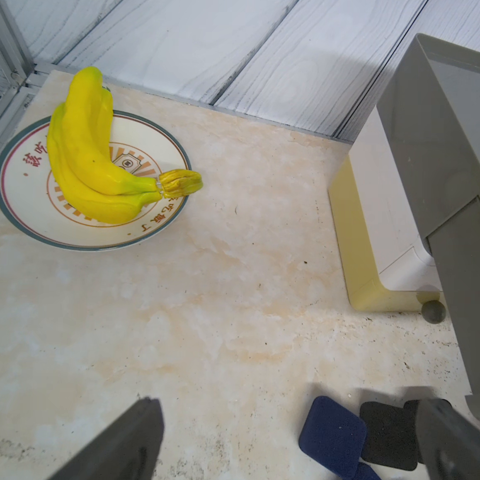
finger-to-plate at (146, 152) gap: 37cm.
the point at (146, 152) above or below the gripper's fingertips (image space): Above.
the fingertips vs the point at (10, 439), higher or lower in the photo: Higher.
